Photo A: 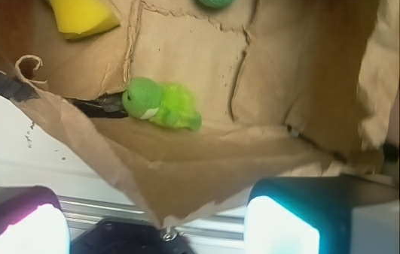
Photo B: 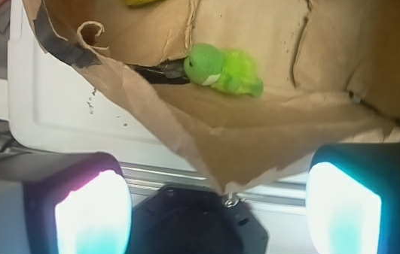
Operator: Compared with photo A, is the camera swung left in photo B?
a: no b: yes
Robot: b
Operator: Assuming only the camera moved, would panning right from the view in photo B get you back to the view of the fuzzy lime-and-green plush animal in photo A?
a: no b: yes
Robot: b
